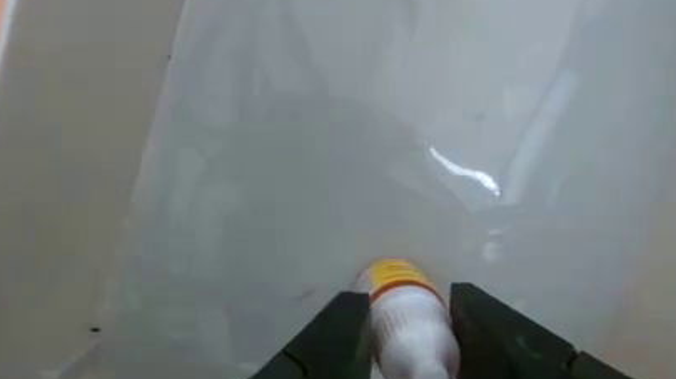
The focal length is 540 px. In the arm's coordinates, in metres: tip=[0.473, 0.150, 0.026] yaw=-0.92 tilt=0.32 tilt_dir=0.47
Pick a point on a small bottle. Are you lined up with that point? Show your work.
Small bottle: at (404, 331)
Spot straight below the gripper: (409, 303)
Offset right in the image ≈ -0.004 m
Offset up in the image ≈ -0.002 m
Image right, in the arm's axes = (cos(yaw), sin(yaw)) = (cos(-0.92), sin(-0.92)) = (0.606, -0.796)
Image up, in the arm's axes = (-sin(yaw), cos(yaw)) = (0.796, 0.606)
Move = offset right × image right + offset up × image up = -0.004 × (0.606, -0.796) + (-0.002) × (0.796, 0.606) = (-0.004, 0.002) m
Goal = tip + move = (0.473, 0.150) + (-0.004, 0.002) = (0.469, 0.152) m
Length of the move = √((-0.004)² + 0.002²) = 0.004 m
Lined up (within 0.02 m)? 0.004 < 0.02, so yes
